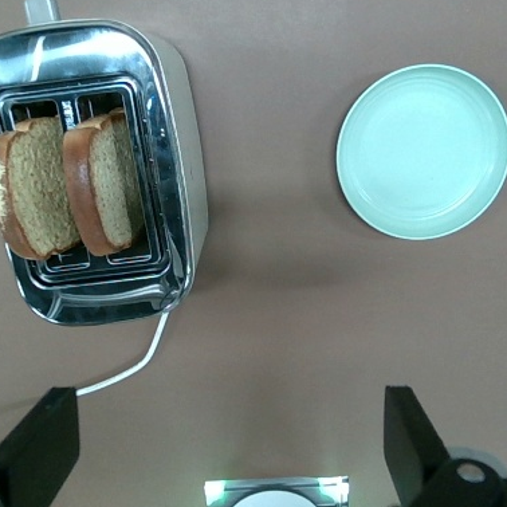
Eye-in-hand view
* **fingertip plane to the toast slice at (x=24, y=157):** 229 millimetres
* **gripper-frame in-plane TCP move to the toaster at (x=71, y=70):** left 138 millimetres, up 140 millimetres
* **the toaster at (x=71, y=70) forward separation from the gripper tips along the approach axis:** 242 millimetres
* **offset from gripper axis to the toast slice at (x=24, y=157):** left 170 millimetres, up 74 millimetres
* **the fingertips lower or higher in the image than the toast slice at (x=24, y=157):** lower
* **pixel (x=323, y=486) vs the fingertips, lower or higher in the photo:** lower
